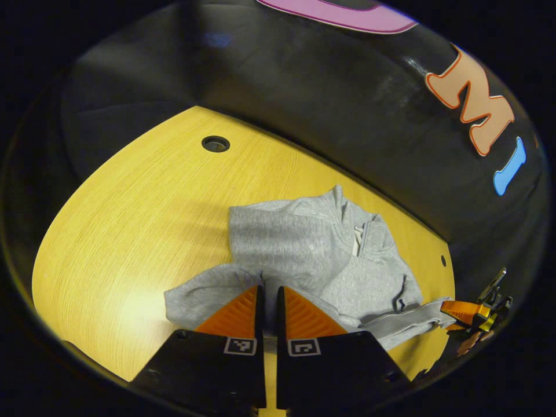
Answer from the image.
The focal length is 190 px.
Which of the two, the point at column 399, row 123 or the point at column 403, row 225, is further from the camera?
the point at column 403, row 225

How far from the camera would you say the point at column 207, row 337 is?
about 6.1 centimeters

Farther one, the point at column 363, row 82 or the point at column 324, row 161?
the point at column 324, row 161

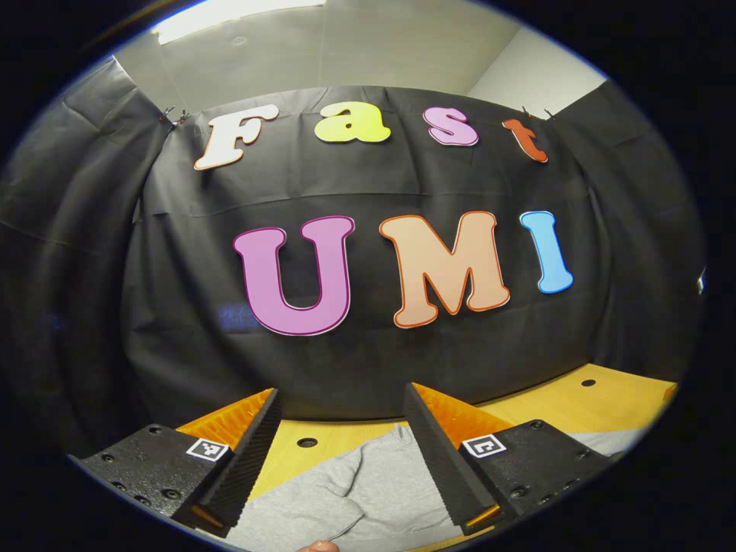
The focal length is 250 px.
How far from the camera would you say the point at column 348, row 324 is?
about 57.4 centimeters

